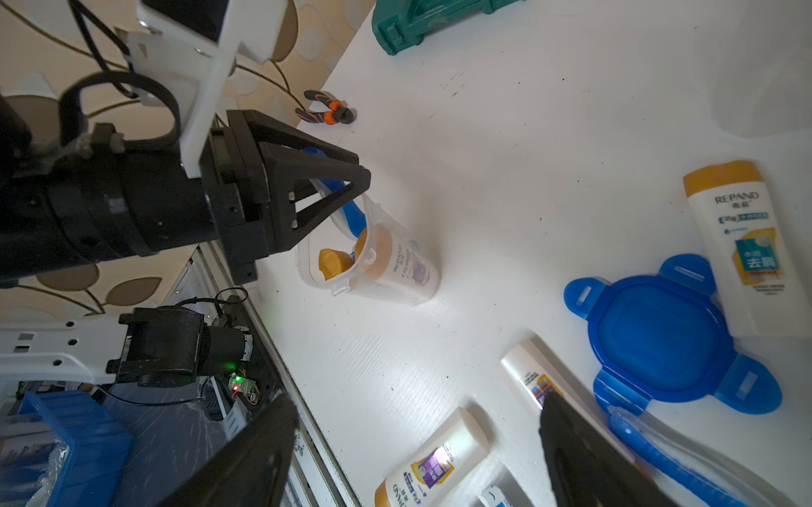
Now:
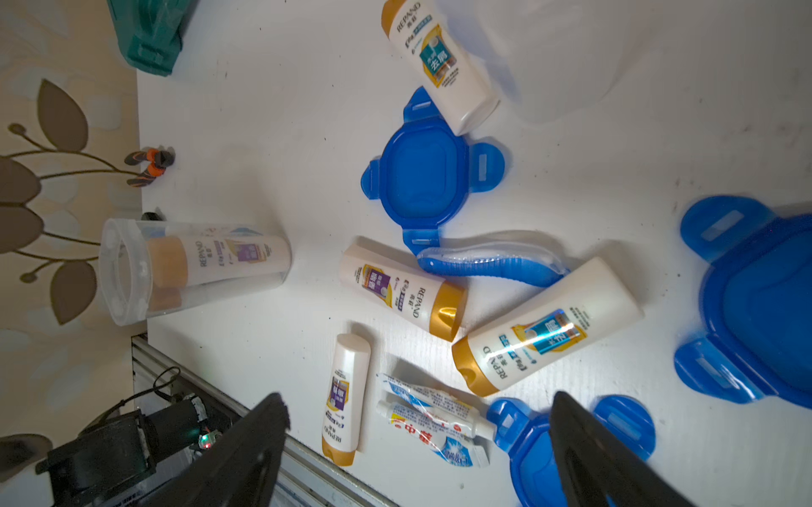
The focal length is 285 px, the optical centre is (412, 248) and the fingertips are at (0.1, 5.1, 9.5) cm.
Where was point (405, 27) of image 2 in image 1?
[729, 204]
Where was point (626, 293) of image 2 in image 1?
out of view
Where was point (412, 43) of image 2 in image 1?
[731, 224]
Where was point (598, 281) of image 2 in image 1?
out of view
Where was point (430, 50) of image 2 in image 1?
[754, 247]
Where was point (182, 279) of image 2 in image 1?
[377, 276]
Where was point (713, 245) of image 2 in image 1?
out of view
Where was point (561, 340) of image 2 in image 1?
out of view
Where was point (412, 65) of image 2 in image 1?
[714, 240]
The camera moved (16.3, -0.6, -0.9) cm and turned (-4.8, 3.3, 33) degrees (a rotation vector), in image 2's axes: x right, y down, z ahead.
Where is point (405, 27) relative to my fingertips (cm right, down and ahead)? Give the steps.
In image 1: (729, 204)
Lens distortion: small
Corrected for the turn = (729, 204) rotated by (4.8, -3.3, -33) degrees = (628, 24)
Parallax in x = 628 - 405 = 223 px
Pixels from centre = 628 - 412 = 216 px
Depth = (focal length · move right - pixels from centre · move ahead) / parallax = (285 · 16.3 - 216 · (-0.9)) / 223 = (4645.5 - (-194.4)) / 223 = 4839.9 / 223 = 21.7 cm
Right of the camera ≈ -0.6 cm
Down from the camera ≈ -15.7 cm
Offset = (right, down, depth) - fingertips = (-0.6, -15.7, 21.7) - (0.1, 5.1, 9.5) = (-0.7, -20.8, 12.2) cm
Between the fingers? no
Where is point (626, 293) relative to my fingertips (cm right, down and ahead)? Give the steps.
In image 1: out of view, so can't triangulate
Estimated depth ≈ 15.9 cm
Right of the camera = (x - centre x) · depth / focal length = (626 - 412) · 15.9 / 285 = 11.9 cm
Down from the camera = (y - centre y) · depth / focal length = (293 - 248) · 15.9 / 285 = 2.5 cm
Offset = (right, down, depth) - fingertips = (11.9, 2.5, 15.9) - (0.1, 5.1, 9.5) = (11.8, -2.6, 6.4) cm
Between the fingers? no
